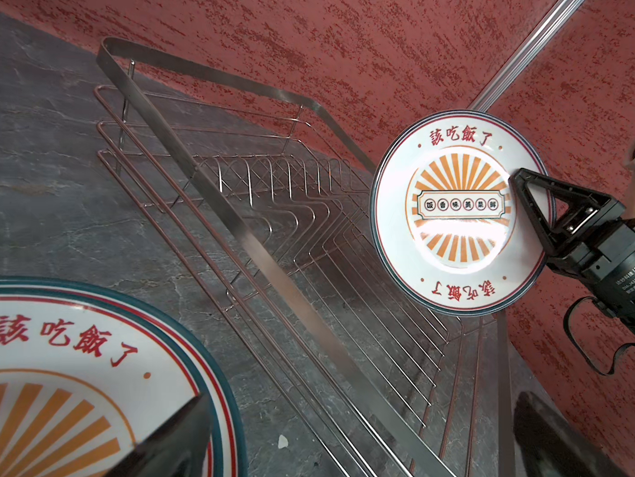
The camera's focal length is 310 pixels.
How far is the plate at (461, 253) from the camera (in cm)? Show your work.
Actual size ≈ 18.9 cm
Edge pixels: (456, 315), (459, 110)
Apparent size = √((459 − 456)² + (315 − 110)²) = 205 px
Distance from the camera = focal length × actual size / apparent size = 310 × 18.9 / 205 = 28.6 cm
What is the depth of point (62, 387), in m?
0.158
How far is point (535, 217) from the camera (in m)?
0.285
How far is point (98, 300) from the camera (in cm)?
18.3
